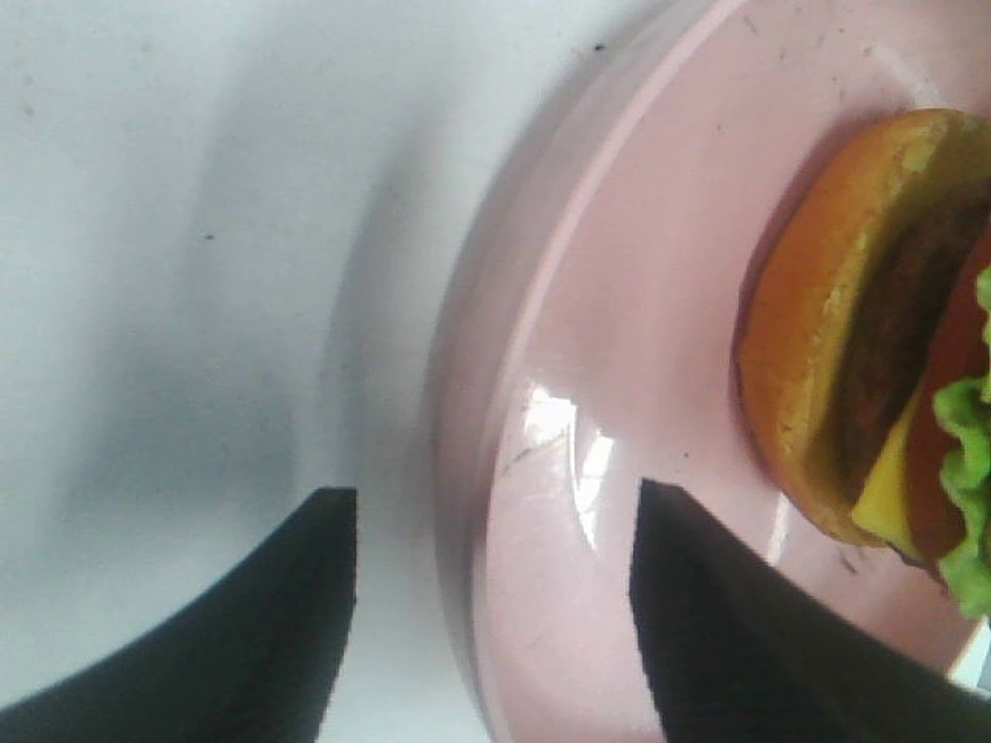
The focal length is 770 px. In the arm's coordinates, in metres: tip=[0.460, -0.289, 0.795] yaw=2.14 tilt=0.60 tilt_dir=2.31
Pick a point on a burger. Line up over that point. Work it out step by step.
Burger: pixel (867, 355)
Where the gripper would land: (395, 466)
Offset right in the image ≈ 0.086 m
Offset up in the image ≈ 0.018 m
Image right, in the arm's axes = (cos(yaw), sin(yaw)) = (cos(2.14), sin(2.14)) = (-0.539, 0.842)
Image up, in the arm's axes = (-sin(yaw), cos(yaw)) = (-0.842, -0.539)
Move = offset right * image right + offset up * image up = 0.086 * (-0.539, 0.842) + 0.018 * (-0.842, -0.539) = (-0.062, 0.063) m
Target = tip + move = (0.460, -0.289) + (-0.062, 0.063) = (0.398, -0.226) m
Distance to move = sqrt((-0.062)^2 + 0.063^2) = 0.088 m
Lined up to begin with (within 0.02 m)? 0.088 >= 0.02, so no
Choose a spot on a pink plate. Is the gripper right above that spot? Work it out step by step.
Pink plate: pixel (620, 308)
Where the gripper would land: (395, 466)
Offset right in the image ≈ 0.052 m
Offset up in the image ≈ 0.025 m
Image right, in the arm's axes = (cos(yaw), sin(yaw)) = (cos(2.14), sin(2.14)) = (-0.539, 0.842)
Image up, in the arm's axes = (-sin(yaw), cos(yaw)) = (-0.842, -0.539)
Move = offset right * image right + offset up * image up = 0.052 * (-0.539, 0.842) + 0.025 * (-0.842, -0.539) = (-0.049, 0.030) m
Target = tip + move = (0.460, -0.289) + (-0.049, 0.030) = (0.411, -0.259) m
Distance to move = sqrt((-0.049)^2 + 0.030^2) = 0.057 m
Lined up (within 0.02 m)? 0.057 >= 0.02, so no
